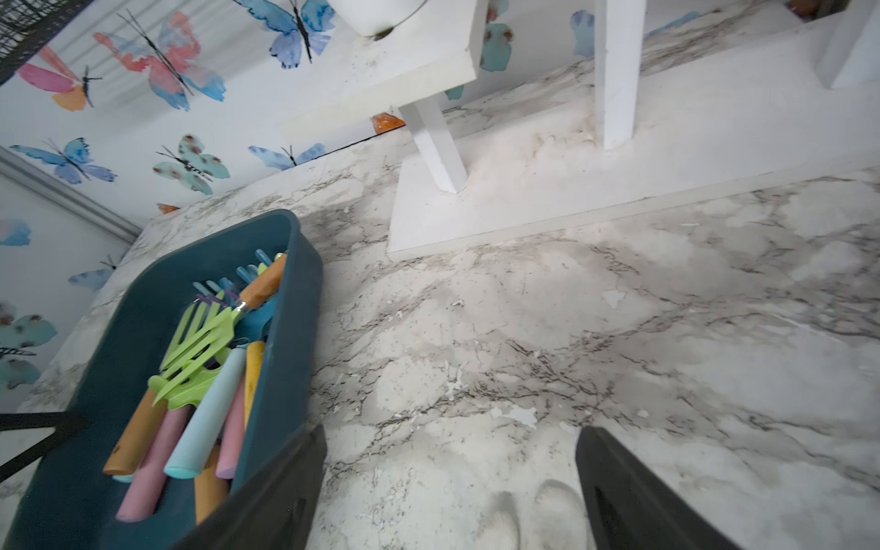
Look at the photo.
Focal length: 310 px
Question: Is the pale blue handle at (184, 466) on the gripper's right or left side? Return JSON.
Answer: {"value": "left"}

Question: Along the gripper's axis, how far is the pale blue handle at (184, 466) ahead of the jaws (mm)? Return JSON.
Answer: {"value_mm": 82}

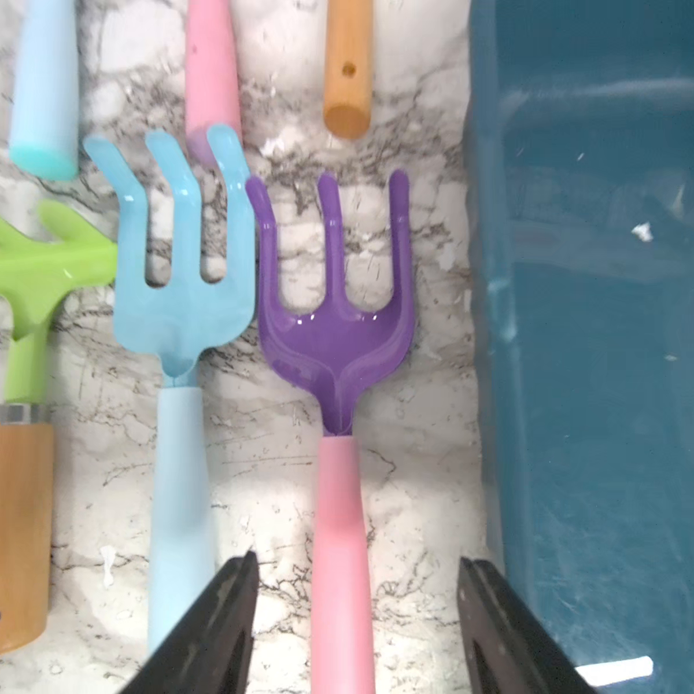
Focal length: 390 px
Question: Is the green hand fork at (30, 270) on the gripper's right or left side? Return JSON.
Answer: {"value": "left"}

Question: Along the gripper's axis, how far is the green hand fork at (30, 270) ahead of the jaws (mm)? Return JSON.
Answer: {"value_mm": 111}

